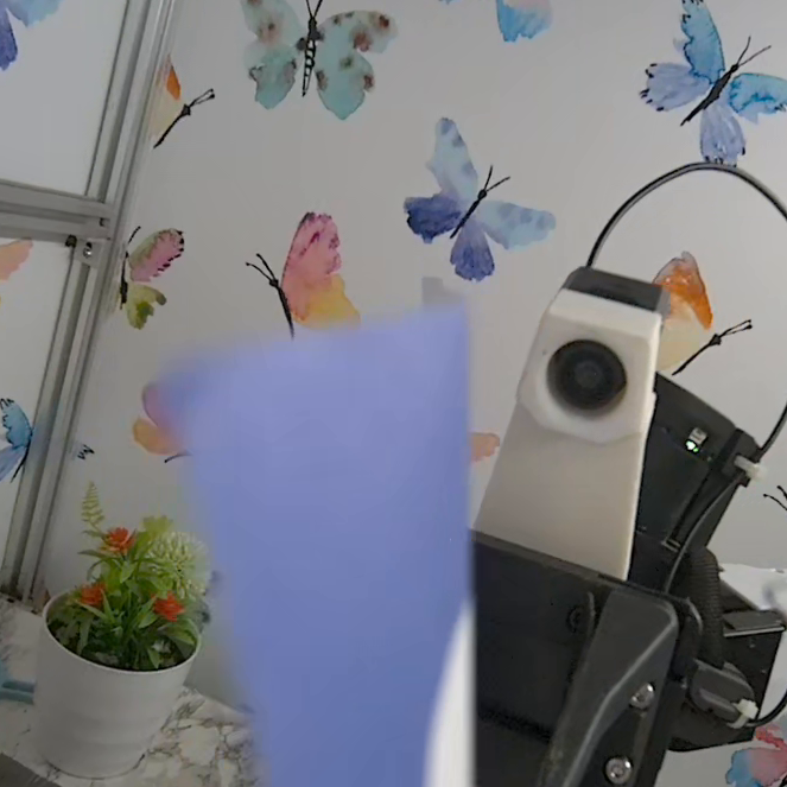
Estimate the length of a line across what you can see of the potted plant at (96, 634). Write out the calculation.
Physical size ~ 12.6 cm
Opposite edges: (45, 618), (189, 665)
Apparent size = sqrt((189 - 45)**2 + (665 - 618)**2) = 151 px
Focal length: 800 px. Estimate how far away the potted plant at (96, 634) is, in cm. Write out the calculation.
Distance from the camera = focal length * physical size / apparent size = 800 * 12.6 / 151 = 66.8 cm
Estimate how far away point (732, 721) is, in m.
0.299
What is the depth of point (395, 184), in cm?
76.8
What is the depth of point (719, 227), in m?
0.732
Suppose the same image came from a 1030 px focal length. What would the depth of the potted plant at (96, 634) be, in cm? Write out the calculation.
Distance from the camera = focal length * physical size / apparent size = 1030 * 12.6 / 151 = 85.9 cm
